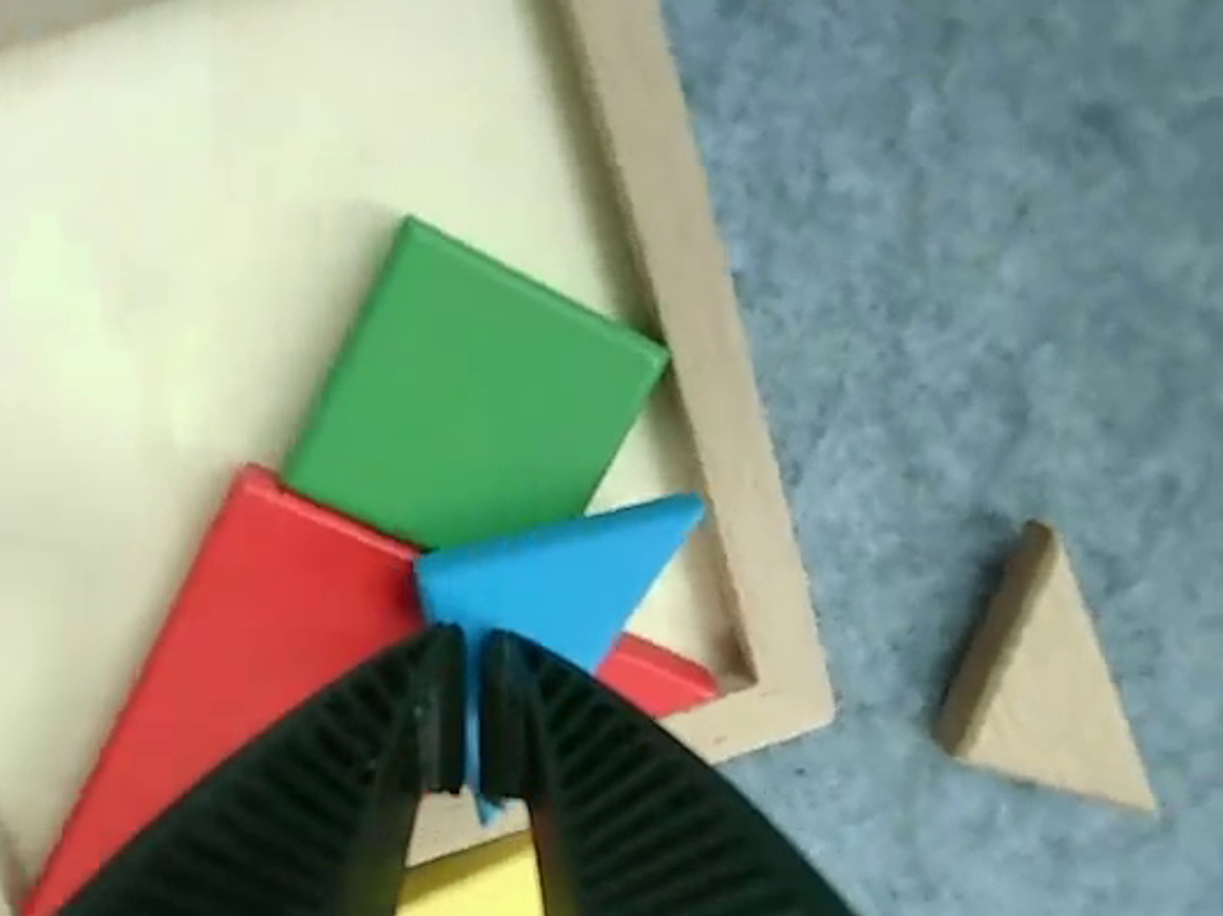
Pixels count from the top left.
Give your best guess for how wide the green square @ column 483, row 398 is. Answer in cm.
3.4 cm

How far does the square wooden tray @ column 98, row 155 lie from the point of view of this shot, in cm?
11.9 cm

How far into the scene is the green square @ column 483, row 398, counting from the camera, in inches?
4.8 in

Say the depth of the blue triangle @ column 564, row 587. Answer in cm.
12.1 cm

